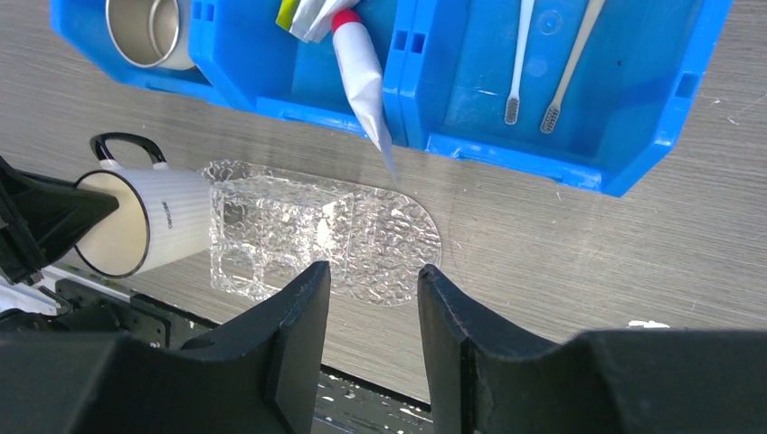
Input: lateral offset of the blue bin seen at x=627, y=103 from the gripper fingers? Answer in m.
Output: Right 0.177 metres
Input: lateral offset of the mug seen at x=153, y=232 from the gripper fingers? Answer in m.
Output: Left 0.173 metres
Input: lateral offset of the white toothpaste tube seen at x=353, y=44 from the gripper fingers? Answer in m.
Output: Left 0.016 metres
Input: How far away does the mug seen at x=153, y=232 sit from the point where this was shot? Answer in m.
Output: ~0.304 metres
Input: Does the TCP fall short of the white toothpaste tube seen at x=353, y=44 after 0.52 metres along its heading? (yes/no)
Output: No
